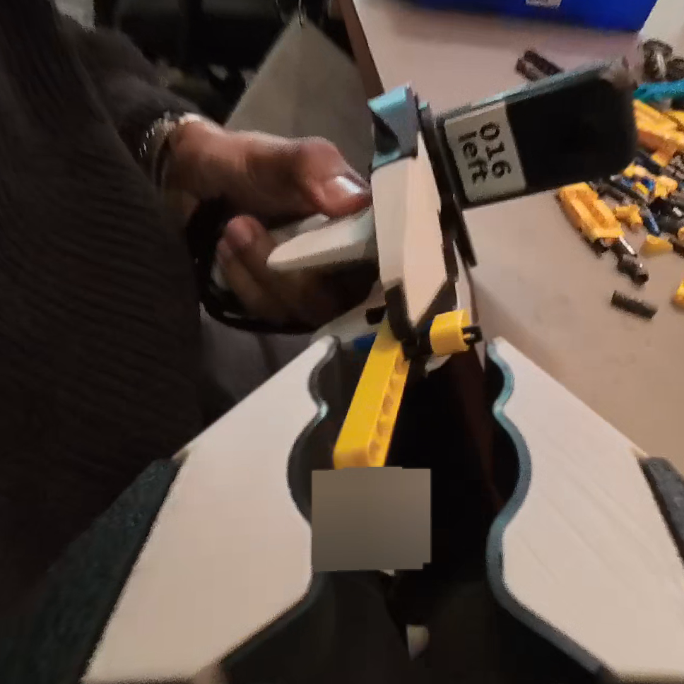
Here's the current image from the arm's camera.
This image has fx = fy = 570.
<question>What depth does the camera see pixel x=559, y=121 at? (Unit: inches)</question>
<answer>9.6 in</answer>
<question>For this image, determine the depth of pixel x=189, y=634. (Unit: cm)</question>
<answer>6.7 cm</answer>
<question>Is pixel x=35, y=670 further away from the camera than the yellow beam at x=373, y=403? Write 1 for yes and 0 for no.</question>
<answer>0</answer>
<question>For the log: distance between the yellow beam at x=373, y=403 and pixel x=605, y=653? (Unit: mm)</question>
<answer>75 mm</answer>
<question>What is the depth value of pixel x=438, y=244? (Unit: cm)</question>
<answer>16.7 cm</answer>
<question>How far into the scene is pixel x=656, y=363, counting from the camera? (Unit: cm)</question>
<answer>26.5 cm</answer>
